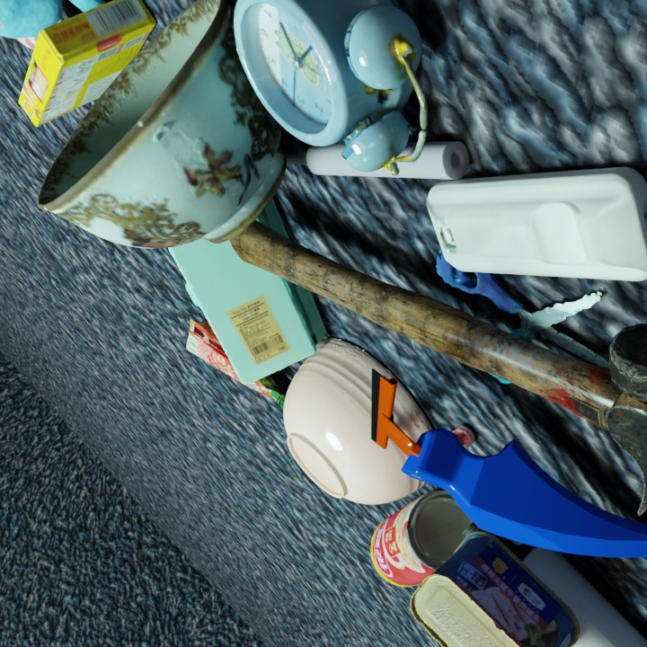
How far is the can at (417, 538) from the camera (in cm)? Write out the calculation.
Edge pixels: (377, 572), (457, 505)
Real size ≈ 9.0 cm
Apparent size = √((457 − 377)² + (572 − 505)²) = 104 px
Focal length ≈ 820 px
Depth = focal length × real size ÷ apparent size = 820 × 9.0 ÷ 104 = 71.0 cm
